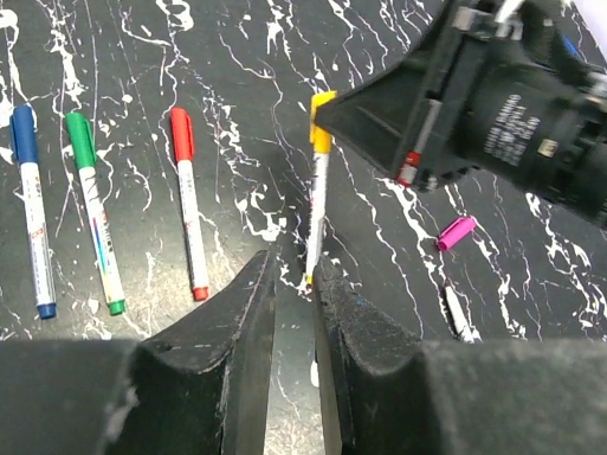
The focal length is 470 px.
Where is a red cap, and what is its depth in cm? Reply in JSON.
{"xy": [181, 126], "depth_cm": 34.4}
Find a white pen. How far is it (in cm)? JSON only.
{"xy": [321, 138], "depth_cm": 31.2}
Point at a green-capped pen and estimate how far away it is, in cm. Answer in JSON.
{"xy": [78, 127], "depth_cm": 31.6}
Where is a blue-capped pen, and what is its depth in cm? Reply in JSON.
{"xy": [24, 129], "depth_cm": 30.3}
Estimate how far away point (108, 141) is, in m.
0.331
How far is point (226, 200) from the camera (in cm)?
35.0
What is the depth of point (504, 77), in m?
0.216
